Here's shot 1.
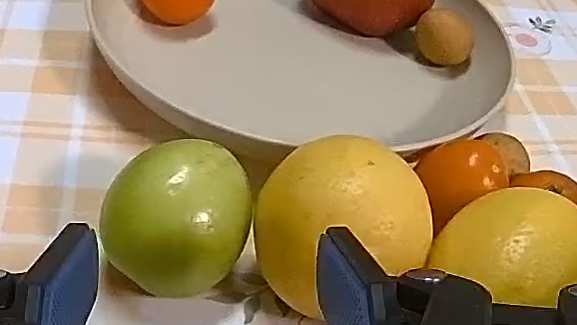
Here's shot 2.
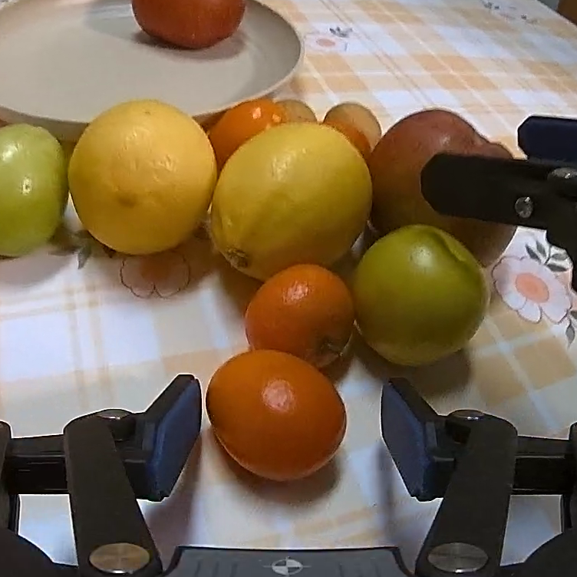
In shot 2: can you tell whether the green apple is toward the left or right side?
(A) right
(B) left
A
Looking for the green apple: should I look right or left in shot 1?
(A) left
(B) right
A
